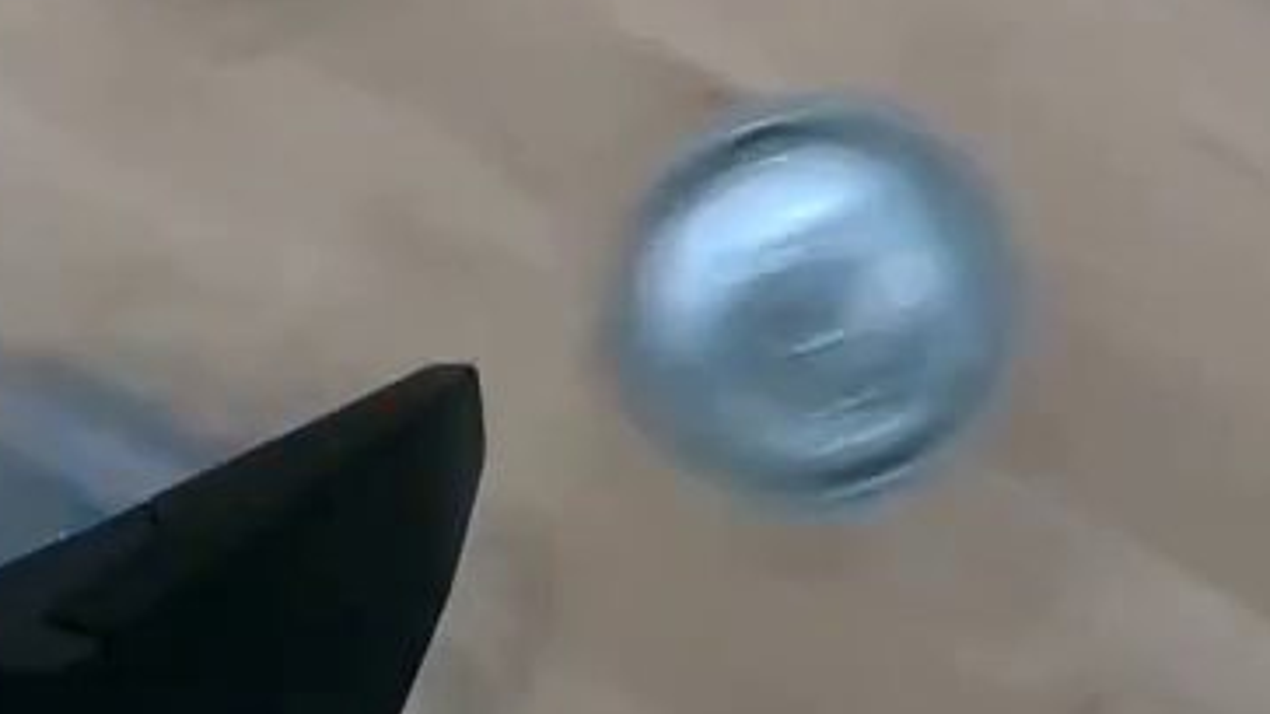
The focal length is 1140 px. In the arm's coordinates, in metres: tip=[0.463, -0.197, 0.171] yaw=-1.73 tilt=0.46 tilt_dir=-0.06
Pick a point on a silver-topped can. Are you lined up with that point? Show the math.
Silver-topped can: at (813, 302)
Where the gripper would land: (891, 375)
Offset right in the picture ~ -0.012 m
Offset up in the picture ~ 0.010 m
Picture right, in the arm's axes = (cos(yaw), sin(yaw)) = (cos(-1.73), sin(-1.73)) = (-0.159, -0.987)
Picture up, in the arm's axes = (-sin(yaw), cos(yaw)) = (0.987, -0.159)
Move = offset right * picture right + offset up * picture up = -0.012 * (-0.159, -0.987) + 0.010 * (0.987, -0.159) = (0.012, 0.010) m
Target = tip + move = (0.463, -0.197) + (0.012, 0.010) = (0.475, -0.187) m
Distance to move = sqrt(0.012**2 + 0.010**2) = 0.016 m
Lined up (within 0.02 m)? 0.016 < 0.02, so yes
